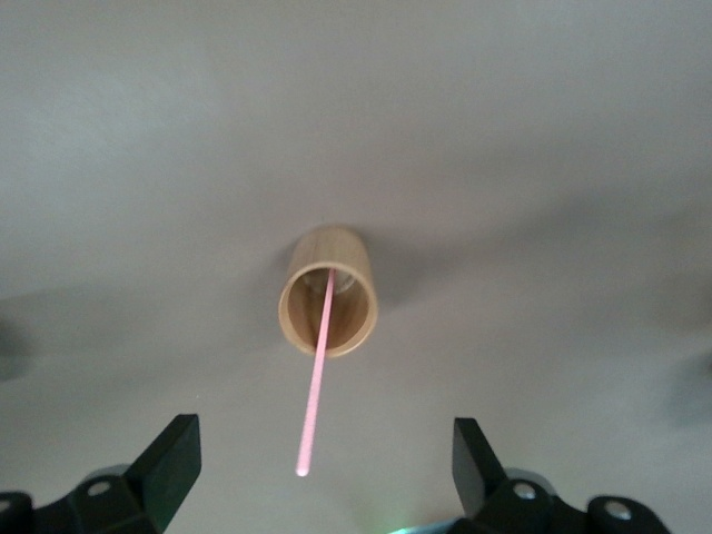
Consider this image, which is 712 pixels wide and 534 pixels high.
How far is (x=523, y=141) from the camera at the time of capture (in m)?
0.420

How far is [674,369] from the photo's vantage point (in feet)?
1.723

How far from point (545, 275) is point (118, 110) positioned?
45.9 cm

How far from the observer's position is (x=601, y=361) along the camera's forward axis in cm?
51.5

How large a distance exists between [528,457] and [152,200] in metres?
0.550

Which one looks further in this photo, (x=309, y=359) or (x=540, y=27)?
(x=309, y=359)

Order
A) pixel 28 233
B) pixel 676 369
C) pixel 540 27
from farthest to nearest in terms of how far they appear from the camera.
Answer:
pixel 676 369 > pixel 28 233 > pixel 540 27

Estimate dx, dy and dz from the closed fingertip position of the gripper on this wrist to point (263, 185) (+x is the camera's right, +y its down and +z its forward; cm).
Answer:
(-8.3, -14.2, 25.8)

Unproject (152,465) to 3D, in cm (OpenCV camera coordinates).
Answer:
(-5.6, 5.4, 11.7)

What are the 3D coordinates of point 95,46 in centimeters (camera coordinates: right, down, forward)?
(-23.0, -19.5, 37.2)

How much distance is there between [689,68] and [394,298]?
359 millimetres

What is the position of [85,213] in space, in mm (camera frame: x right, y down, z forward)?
(-271, -55, 423)

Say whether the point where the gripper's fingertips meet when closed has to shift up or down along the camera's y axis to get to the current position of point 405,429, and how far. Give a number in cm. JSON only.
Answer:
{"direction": "down", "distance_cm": 14.2}

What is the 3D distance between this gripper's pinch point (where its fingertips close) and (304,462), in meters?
0.154

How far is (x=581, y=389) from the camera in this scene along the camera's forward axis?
1.734 ft

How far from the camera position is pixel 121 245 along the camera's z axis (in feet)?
1.430

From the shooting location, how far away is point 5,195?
41.3 centimetres

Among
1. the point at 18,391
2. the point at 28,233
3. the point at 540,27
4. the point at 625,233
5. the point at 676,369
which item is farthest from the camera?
the point at 676,369

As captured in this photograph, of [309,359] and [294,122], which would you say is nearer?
[294,122]

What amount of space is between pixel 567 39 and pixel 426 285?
26.8 centimetres

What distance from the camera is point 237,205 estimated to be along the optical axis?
0.428 meters

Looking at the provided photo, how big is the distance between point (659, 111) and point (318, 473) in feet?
1.836

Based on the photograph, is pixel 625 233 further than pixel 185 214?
Yes

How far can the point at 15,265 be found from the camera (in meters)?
0.438

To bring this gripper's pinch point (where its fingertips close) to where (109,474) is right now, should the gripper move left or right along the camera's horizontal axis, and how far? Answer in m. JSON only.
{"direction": "left", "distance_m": 0.053}

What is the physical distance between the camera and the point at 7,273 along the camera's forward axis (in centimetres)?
44.0

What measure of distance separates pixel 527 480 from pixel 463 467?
1.21 inches
